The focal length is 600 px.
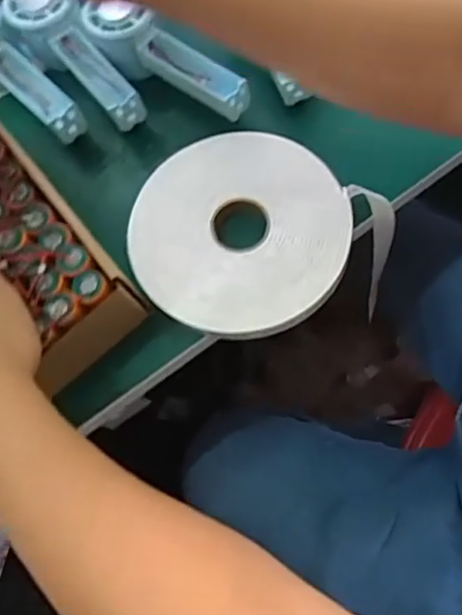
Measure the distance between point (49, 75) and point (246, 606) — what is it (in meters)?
0.460

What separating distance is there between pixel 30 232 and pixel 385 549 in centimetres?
38.4

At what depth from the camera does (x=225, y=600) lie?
26.6 centimetres

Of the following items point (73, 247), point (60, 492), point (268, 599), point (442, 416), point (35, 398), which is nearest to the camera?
point (268, 599)

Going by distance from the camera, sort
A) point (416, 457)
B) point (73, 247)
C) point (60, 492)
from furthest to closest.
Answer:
point (416, 457), point (73, 247), point (60, 492)

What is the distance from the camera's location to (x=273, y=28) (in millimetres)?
364

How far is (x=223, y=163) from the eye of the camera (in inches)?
19.09

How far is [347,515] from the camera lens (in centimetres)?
54.0

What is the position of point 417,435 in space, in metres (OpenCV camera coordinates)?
(0.242, 0.165, 0.756)

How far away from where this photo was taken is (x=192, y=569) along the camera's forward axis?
0.277 metres

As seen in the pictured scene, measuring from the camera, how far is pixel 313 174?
47.7 centimetres

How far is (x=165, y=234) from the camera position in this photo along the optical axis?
46.6 centimetres

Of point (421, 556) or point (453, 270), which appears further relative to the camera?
point (453, 270)

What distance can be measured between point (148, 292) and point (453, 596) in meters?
0.354

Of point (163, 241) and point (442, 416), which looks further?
point (442, 416)

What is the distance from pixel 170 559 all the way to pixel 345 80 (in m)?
0.294

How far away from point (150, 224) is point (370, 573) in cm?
34.3

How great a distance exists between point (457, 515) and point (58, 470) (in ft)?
1.205

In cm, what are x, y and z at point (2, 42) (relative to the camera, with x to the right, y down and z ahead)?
(-18.5, -22.2, 52.9)

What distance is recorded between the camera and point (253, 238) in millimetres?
481

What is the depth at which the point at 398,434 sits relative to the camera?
2.680 ft

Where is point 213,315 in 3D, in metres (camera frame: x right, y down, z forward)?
(-0.010, 0.006, 0.447)

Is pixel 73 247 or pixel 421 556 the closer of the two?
pixel 73 247
